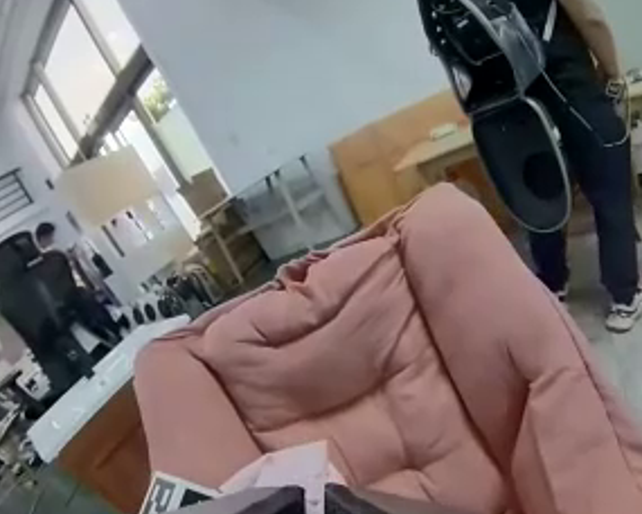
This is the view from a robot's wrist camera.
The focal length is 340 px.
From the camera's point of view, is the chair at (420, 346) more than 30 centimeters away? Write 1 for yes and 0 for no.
1
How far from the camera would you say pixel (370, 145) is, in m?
Maybe 2.630 meters.
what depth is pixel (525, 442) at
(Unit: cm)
35.3 centimeters.
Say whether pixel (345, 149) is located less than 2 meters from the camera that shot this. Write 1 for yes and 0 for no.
0
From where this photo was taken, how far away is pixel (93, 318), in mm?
Its depth is about 1622 millimeters.
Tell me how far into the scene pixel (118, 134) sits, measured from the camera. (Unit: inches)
Somewhere near 156.8 inches.
